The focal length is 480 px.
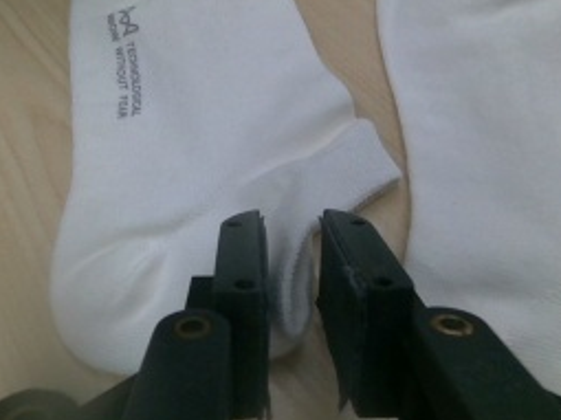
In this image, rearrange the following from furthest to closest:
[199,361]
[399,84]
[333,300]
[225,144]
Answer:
1. [399,84]
2. [225,144]
3. [333,300]
4. [199,361]

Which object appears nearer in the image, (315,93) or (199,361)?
(199,361)

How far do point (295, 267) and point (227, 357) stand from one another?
41 mm

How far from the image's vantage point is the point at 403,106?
150 mm

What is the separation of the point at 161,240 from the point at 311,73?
74mm

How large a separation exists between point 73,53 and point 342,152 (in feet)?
0.33

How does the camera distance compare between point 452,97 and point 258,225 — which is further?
point 452,97

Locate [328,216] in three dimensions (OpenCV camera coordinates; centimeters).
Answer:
(0.9, 0.1, 9.6)

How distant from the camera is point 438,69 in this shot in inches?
6.14

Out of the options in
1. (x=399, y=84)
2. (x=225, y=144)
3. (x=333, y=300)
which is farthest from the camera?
(x=399, y=84)

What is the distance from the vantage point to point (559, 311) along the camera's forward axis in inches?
4.60

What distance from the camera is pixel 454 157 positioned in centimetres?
13.8

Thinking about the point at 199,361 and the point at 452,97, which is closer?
the point at 199,361

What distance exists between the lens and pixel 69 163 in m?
0.14

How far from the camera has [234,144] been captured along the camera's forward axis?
0.13 metres

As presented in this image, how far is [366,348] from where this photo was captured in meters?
0.07

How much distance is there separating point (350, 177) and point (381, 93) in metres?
0.05

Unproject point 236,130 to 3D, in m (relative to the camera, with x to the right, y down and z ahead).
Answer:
(-0.013, -0.023, 0.137)

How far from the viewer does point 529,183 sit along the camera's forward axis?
0.438 ft

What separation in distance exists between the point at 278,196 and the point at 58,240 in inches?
2.31

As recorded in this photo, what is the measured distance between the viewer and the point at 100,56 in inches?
6.19

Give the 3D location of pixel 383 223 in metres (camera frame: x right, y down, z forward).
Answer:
(0.026, 0.003, 0.125)

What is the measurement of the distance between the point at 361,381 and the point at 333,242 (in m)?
0.03
